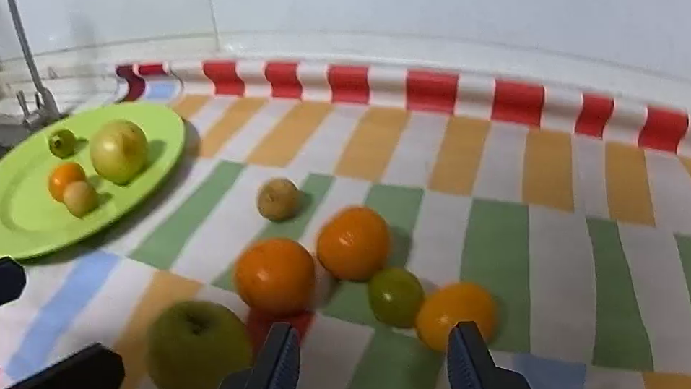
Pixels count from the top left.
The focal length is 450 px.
How wide should I open the fingers to get around the green citrus?
A. 55 millimeters
B. 28 millimeters
B. 28 millimeters
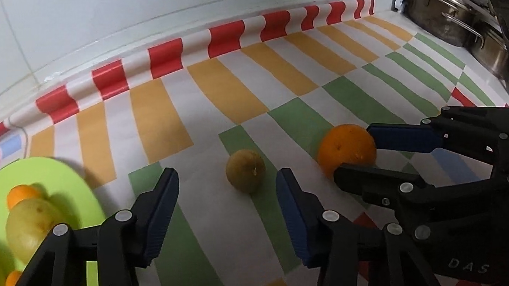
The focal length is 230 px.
How wide should I open the fingers to get around the small brownish-green fruit?
A. 25 millimeters
B. 14 millimeters
A. 25 millimeters
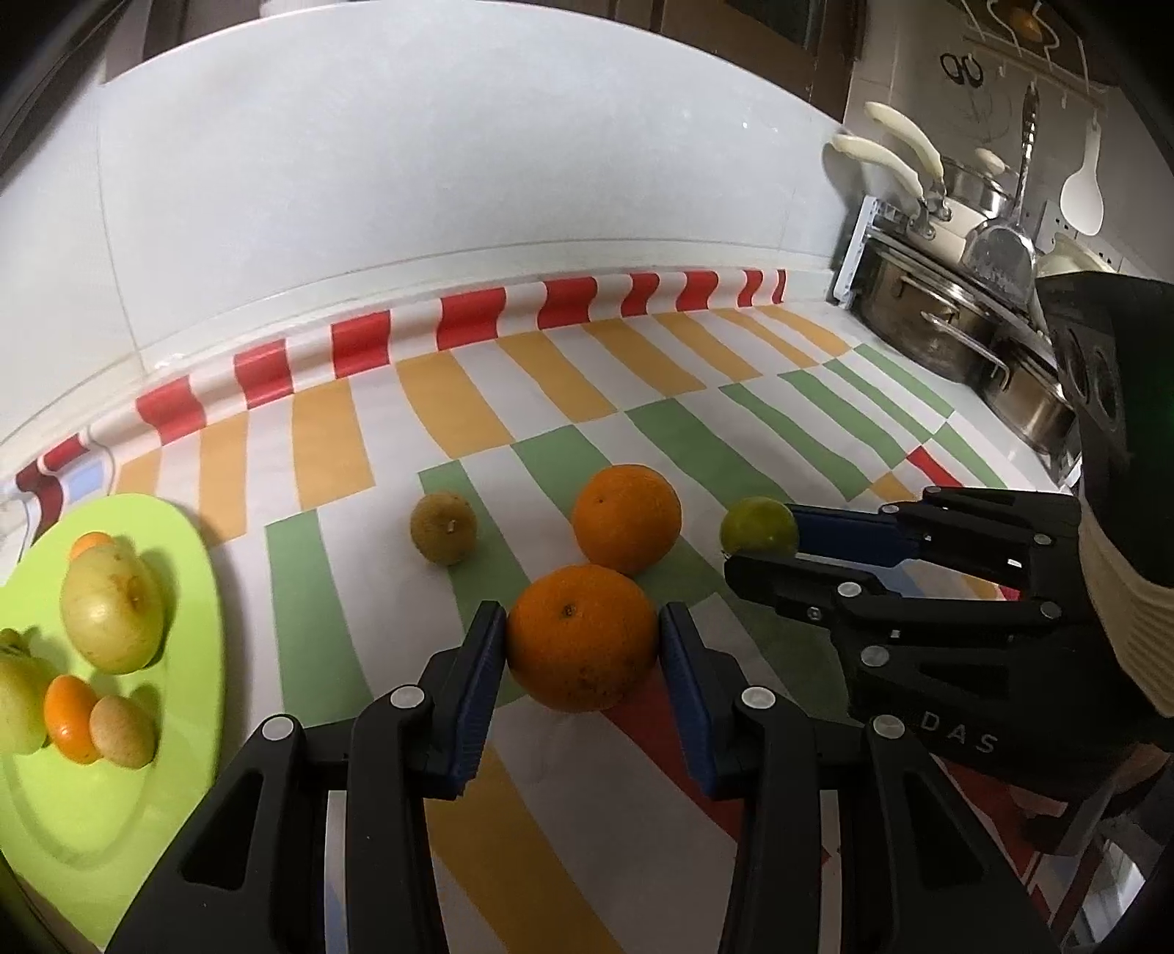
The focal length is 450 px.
How wide should I open the fingers to get around the small brown-green fruit? No need to be exact.
26 millimeters.
